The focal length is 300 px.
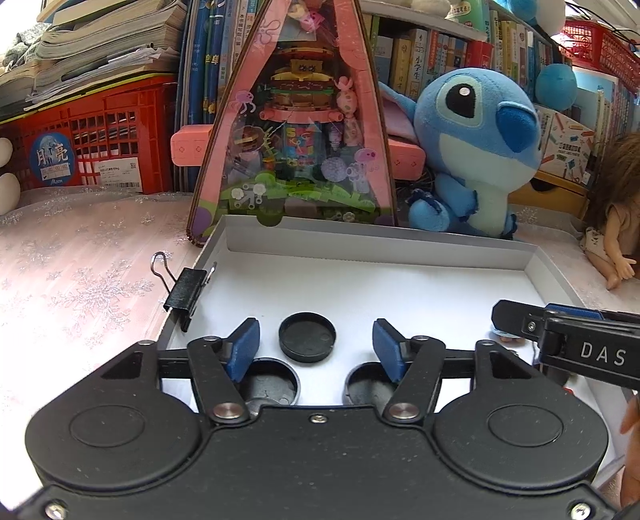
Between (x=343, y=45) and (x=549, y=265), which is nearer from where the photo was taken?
(x=343, y=45)

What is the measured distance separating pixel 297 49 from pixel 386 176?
121mm

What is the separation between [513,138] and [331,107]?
0.16 metres

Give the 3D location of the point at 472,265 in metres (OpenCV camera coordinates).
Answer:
(0.142, 0.012, 0.250)

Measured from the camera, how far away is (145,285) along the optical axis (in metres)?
0.19

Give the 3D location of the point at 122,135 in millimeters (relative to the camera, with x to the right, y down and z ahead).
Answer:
(-223, -133, 266)

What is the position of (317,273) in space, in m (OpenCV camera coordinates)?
(-0.001, 0.016, 0.228)

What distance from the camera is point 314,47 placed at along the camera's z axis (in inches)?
6.98

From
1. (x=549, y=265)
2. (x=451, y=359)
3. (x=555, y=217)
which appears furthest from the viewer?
(x=555, y=217)

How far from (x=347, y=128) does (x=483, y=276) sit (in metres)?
0.18

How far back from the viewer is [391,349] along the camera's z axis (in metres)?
0.12

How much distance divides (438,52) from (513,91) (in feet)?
0.45

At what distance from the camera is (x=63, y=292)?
0.17 metres

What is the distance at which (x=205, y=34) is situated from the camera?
0.766ft

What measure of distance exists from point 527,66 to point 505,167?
27.2 centimetres

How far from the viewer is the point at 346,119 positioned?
0.21 meters

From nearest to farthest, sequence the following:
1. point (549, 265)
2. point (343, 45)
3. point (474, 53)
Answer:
point (343, 45) < point (549, 265) < point (474, 53)

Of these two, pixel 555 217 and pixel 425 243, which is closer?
pixel 425 243

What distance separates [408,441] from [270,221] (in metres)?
0.20

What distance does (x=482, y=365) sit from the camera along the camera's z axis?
0.08m

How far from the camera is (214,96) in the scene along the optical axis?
0.27 m

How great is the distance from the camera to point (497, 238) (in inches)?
10.09

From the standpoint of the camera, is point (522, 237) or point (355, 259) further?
point (522, 237)
